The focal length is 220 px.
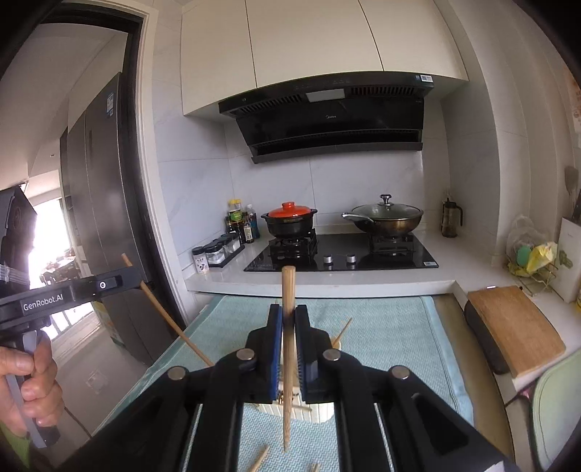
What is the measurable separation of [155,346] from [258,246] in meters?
0.913

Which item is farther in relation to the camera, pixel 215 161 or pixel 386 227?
pixel 215 161

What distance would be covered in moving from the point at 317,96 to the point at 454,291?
908 mm

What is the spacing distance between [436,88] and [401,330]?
103.2cm

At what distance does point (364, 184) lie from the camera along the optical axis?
3.624 feet

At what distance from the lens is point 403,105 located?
2.399 feet

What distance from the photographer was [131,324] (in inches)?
45.23

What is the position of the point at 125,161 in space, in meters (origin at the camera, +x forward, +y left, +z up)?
(0.680, 0.661, 0.369)

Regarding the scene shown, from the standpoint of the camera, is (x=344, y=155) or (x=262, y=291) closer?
(x=262, y=291)

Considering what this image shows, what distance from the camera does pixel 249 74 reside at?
69.3 centimetres

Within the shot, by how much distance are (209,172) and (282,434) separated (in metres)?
1.142

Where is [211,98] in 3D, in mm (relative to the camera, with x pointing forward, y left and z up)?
(768, 328, 666)

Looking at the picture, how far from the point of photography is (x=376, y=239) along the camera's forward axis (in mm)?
868

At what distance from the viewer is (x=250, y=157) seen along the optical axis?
1.213 meters

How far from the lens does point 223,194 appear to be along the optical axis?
3.981 ft

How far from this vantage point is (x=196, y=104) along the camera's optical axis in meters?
0.792

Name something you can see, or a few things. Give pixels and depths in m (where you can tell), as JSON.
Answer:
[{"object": "wooden cutting board", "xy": [515, 327]}, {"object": "dark fridge", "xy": [97, 203], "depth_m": 0.859}]

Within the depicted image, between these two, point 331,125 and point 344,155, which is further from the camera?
point 344,155
